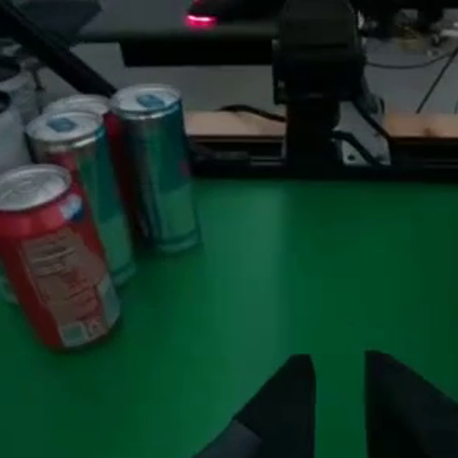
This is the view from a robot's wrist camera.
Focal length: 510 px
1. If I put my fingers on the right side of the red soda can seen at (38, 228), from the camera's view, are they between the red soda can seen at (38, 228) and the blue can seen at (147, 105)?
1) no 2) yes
2
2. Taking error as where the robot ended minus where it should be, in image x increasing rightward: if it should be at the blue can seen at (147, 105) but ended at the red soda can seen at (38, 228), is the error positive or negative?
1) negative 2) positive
1
